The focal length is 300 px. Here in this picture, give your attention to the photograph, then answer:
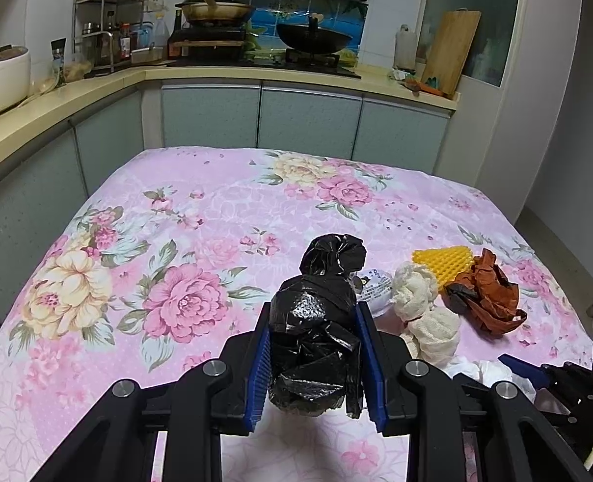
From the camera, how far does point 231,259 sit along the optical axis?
290 mm

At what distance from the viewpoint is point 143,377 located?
0.183 meters

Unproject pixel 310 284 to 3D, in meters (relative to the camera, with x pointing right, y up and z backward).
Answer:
(0.005, -0.016, -0.111)

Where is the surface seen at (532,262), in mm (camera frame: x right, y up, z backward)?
(343, -33, -342)

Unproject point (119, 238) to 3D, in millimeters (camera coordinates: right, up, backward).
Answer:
(-192, 2, -287)

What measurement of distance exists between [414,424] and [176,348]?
19.3cm

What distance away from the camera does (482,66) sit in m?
0.810

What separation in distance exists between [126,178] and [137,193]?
1.98 inches

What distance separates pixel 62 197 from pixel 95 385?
22.75 inches

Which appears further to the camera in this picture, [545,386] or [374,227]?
[374,227]

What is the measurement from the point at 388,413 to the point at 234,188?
360 mm

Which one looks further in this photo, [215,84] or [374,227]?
[215,84]

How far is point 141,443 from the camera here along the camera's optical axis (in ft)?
0.181

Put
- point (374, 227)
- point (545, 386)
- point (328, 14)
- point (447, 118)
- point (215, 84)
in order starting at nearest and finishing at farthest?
point (545, 386)
point (374, 227)
point (215, 84)
point (447, 118)
point (328, 14)

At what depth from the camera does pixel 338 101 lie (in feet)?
3.235

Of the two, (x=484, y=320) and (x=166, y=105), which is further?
(x=166, y=105)

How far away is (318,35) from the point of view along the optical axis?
3.120 ft

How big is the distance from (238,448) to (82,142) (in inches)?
30.08

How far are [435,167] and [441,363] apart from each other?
3.761 feet

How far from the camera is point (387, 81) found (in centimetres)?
109.9

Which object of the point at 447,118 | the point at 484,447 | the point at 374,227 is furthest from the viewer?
the point at 447,118

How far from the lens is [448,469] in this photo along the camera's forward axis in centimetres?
4.0

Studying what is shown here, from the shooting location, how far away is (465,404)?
0.062 meters
